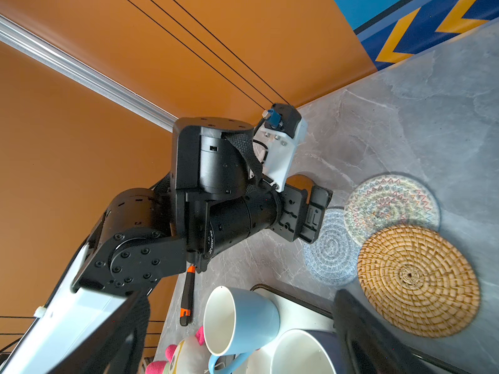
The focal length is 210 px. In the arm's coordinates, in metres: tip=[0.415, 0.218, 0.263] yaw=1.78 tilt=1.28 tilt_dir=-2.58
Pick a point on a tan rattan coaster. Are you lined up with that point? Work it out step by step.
Tan rattan coaster: pixel (417, 277)
Going straight down, the gripper lands at: (418, 327)
Offset right in the image ≈ 0.018 m
Offset up in the image ≈ 0.041 m
Image right, in the arm's axes = (cos(yaw), sin(yaw)) = (cos(1.78), sin(1.78)) = (-0.208, 0.978)
Image up, in the arm's axes = (-sin(yaw), cos(yaw)) = (-0.978, -0.208)
Move = offset right × image right + offset up × image up = 0.018 × (-0.208, 0.978) + 0.041 × (-0.978, -0.208) = (-0.044, 0.009) m
New position = tip + move = (0.415, 0.218) + (-0.044, 0.009) = (0.371, 0.227) m
Length of the move = √((-0.044)² + 0.009²) = 0.045 m
Lined up (within 0.02 m)? 0.045 ≥ 0.02, so no
